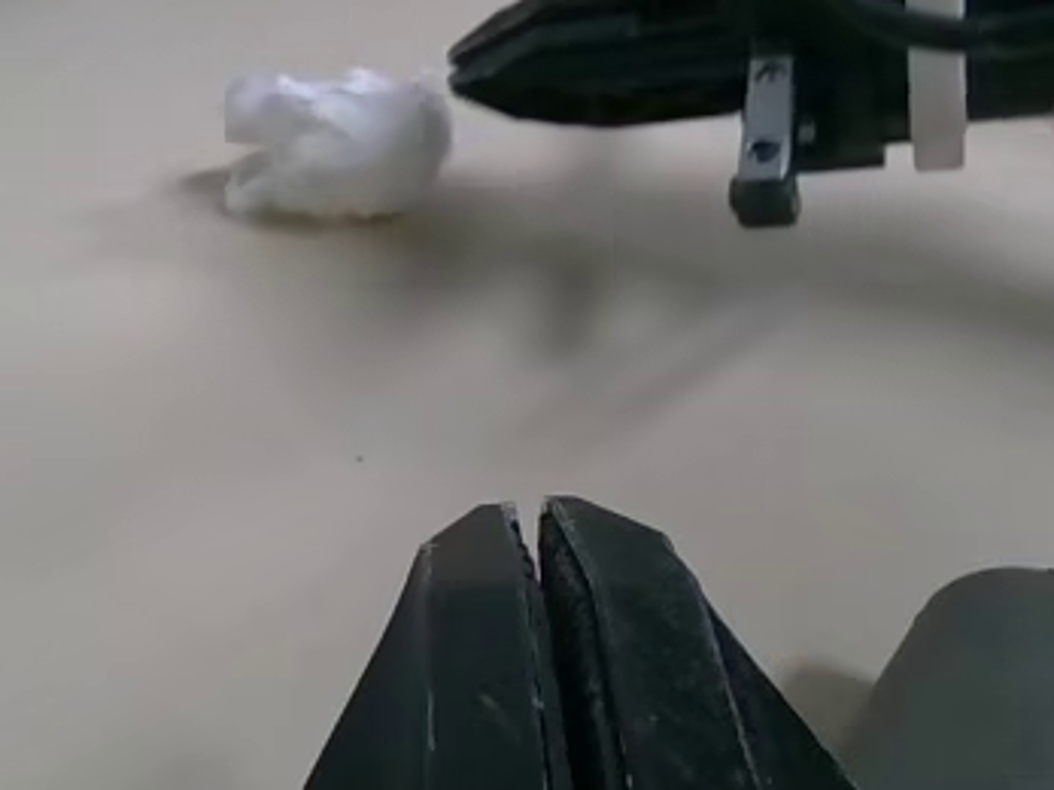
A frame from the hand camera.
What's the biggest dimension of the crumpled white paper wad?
Approximately 5.4 cm.
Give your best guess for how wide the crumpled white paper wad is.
Approximately 3.6 cm.
